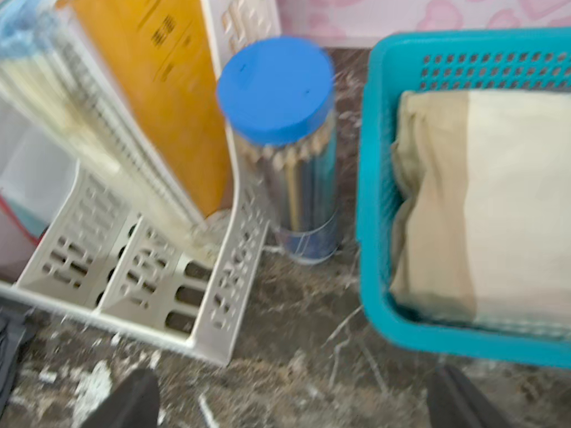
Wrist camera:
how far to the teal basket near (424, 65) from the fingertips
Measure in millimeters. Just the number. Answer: 338
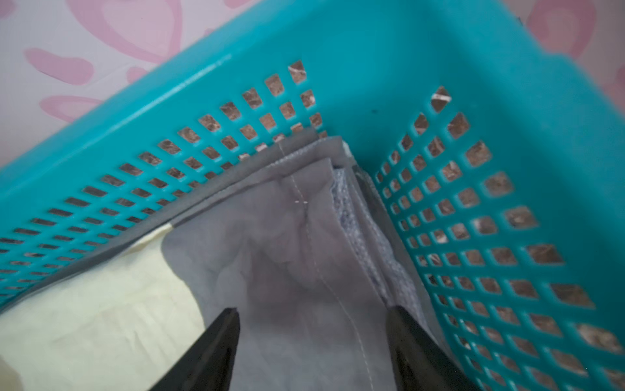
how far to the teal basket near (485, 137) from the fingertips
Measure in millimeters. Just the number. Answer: 89
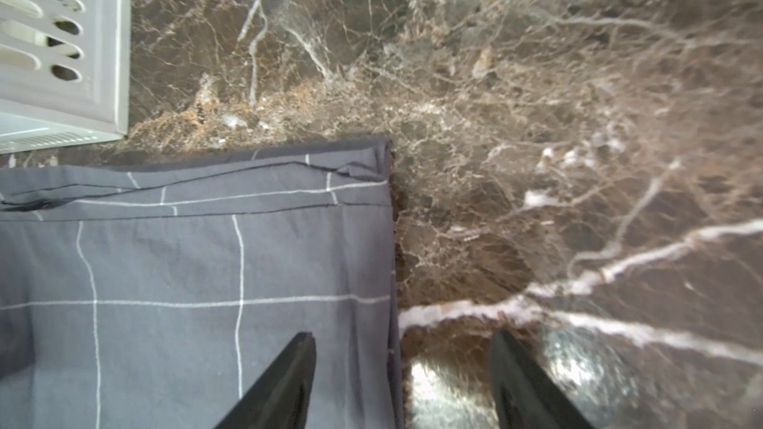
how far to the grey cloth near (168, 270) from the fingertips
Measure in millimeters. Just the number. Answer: 131
